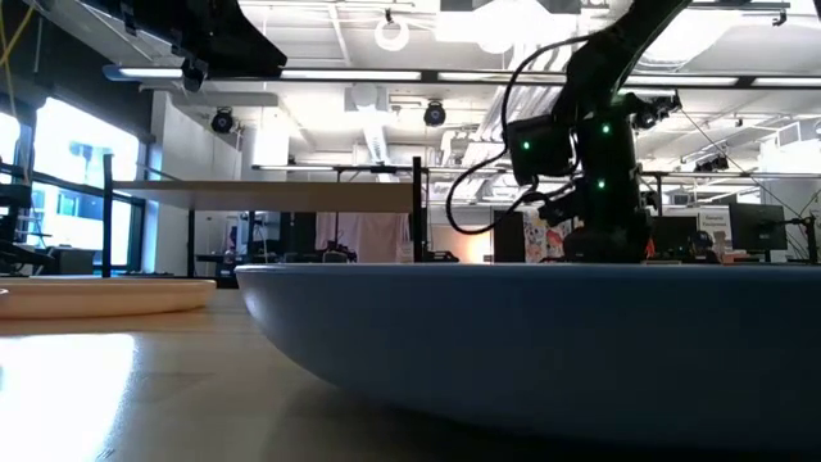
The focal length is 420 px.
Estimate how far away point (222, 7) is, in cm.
39.7
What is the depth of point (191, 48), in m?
0.458
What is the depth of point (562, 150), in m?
0.461
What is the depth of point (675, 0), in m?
0.443
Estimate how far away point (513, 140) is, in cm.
48.0
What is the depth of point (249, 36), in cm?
42.8
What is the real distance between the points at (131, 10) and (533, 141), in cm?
41.6
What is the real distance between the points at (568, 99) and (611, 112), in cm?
4.6
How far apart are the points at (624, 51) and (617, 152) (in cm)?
10.6
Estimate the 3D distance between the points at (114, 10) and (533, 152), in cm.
43.6
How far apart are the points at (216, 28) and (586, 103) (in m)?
0.395
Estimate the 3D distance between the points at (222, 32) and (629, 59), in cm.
41.5
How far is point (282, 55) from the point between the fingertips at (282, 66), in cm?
1.6
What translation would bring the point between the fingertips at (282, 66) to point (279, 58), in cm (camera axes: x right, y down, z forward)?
0.1, -0.1, -1.8
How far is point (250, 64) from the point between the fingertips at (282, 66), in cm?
3.4
